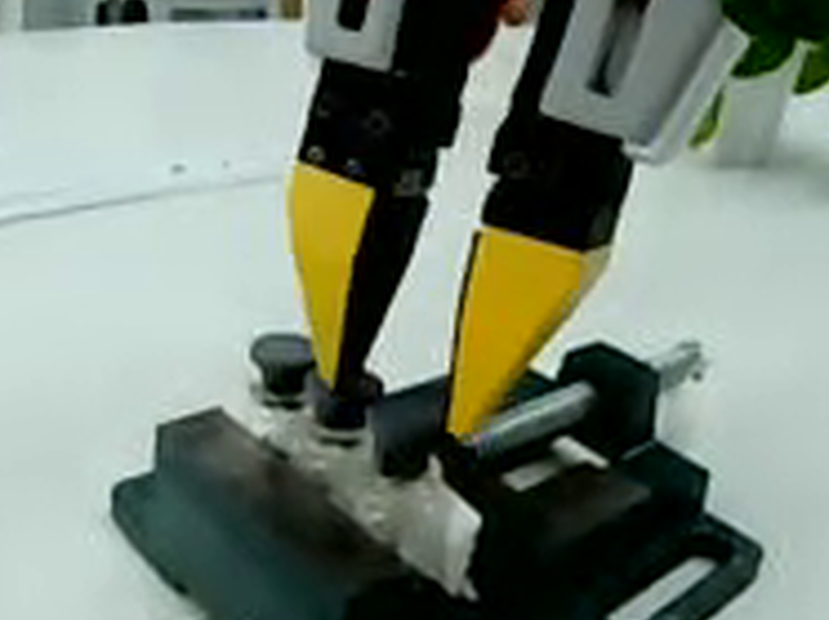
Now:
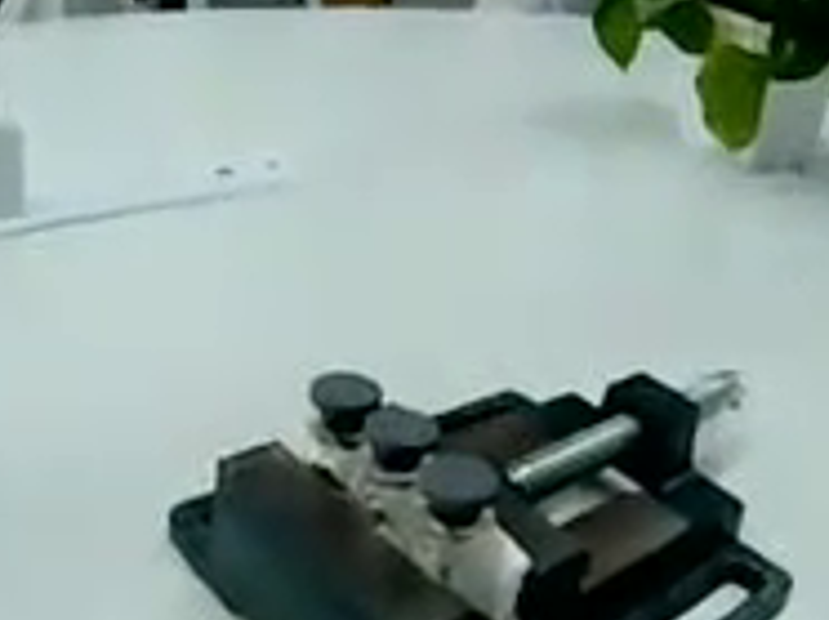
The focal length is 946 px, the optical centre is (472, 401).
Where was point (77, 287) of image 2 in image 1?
[27, 278]
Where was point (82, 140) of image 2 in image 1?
[35, 139]
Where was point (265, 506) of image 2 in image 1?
[204, 474]
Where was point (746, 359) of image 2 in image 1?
[710, 331]
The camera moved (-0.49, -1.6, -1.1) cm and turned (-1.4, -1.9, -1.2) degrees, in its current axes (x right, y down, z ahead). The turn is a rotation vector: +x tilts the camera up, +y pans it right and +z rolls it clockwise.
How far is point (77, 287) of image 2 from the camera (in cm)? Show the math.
Match in image 1: (27, 278)
Lens distortion: too large to triangulate
Depth by eye ≈ 40.1 cm
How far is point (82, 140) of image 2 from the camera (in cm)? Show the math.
Match in image 1: (35, 139)
Lens distortion: too large to triangulate
Depth by eye ≈ 57.5 cm
